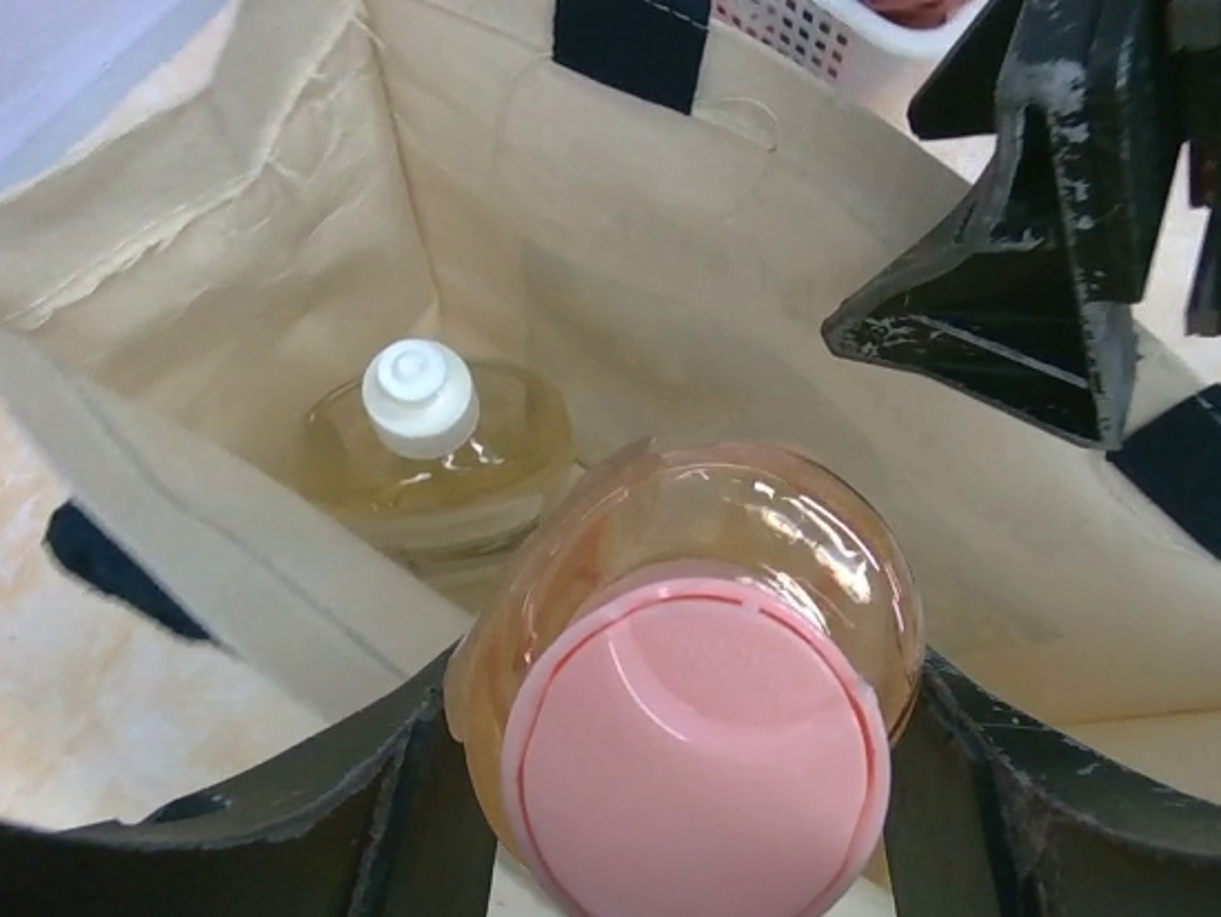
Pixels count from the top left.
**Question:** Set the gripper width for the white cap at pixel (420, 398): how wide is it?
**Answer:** 2.9 centimetres

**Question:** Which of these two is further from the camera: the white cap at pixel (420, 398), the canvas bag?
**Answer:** The canvas bag

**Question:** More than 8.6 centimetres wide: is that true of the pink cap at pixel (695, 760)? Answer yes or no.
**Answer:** No

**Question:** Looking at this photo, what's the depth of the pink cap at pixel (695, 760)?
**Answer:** 9.2 centimetres

